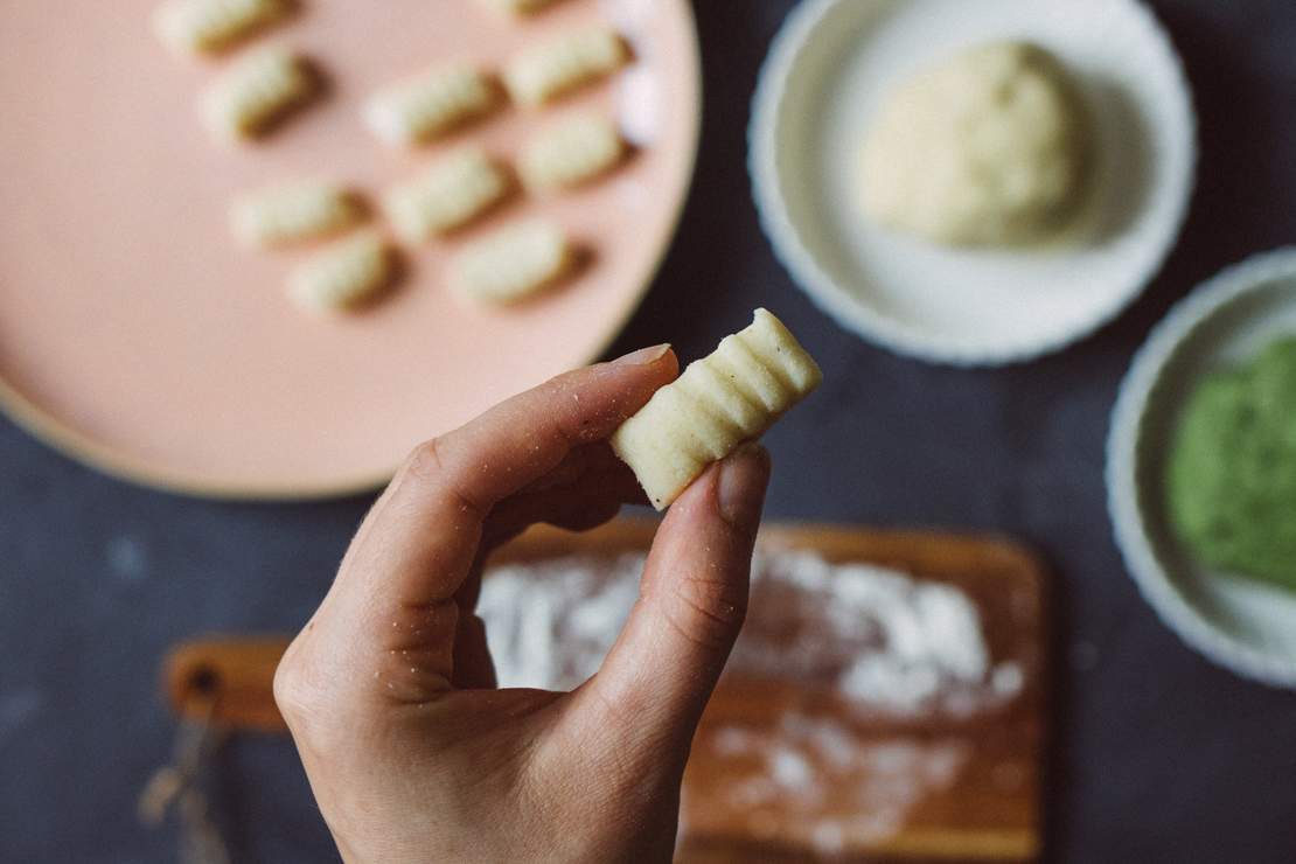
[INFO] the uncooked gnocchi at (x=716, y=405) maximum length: 3.4cm
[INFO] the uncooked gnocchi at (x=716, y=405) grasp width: 1.5cm
